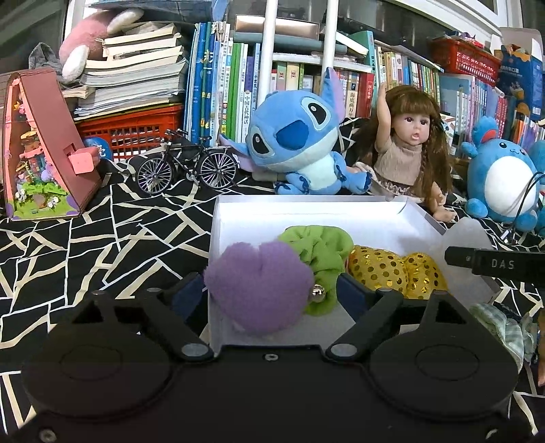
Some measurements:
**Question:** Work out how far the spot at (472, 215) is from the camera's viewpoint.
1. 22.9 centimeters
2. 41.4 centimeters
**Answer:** 2

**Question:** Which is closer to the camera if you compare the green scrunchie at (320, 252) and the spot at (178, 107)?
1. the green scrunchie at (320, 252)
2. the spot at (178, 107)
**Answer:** 1

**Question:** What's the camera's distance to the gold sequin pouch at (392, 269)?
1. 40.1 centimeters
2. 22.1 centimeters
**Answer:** 2

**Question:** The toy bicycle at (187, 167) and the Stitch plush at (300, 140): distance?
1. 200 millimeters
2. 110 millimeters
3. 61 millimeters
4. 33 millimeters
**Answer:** 1

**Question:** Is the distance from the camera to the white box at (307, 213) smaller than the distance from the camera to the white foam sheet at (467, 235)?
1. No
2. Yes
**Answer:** 1

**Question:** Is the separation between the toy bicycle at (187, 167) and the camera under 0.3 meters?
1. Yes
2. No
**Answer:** 2

